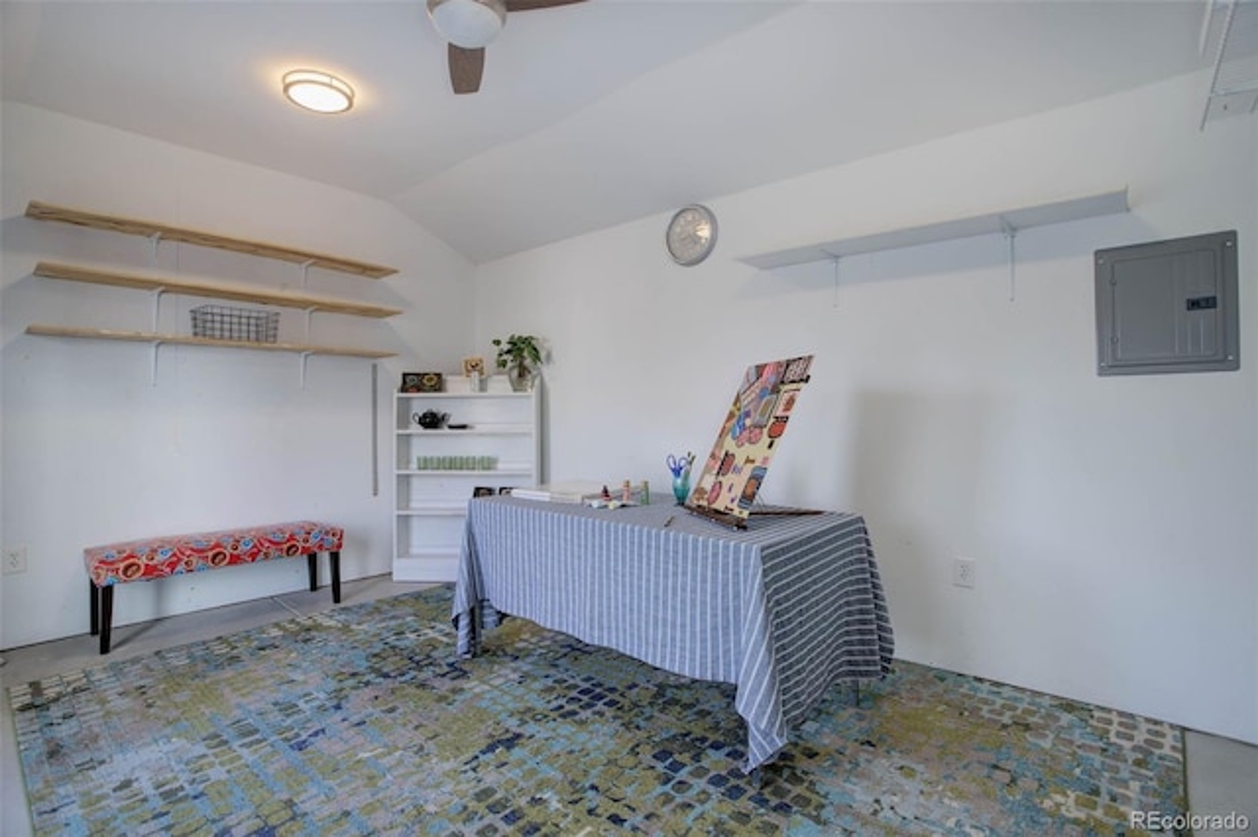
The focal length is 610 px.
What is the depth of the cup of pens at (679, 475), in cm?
273.2
